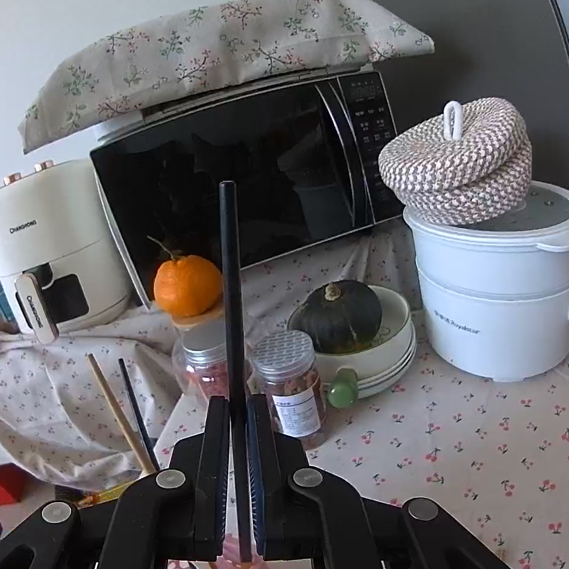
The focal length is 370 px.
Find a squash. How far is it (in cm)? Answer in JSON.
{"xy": [188, 283], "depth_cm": 41.2}
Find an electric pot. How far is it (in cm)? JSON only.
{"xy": [506, 294], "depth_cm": 28.5}
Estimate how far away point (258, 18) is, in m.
0.383
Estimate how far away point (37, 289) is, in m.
0.502
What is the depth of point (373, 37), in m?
0.401
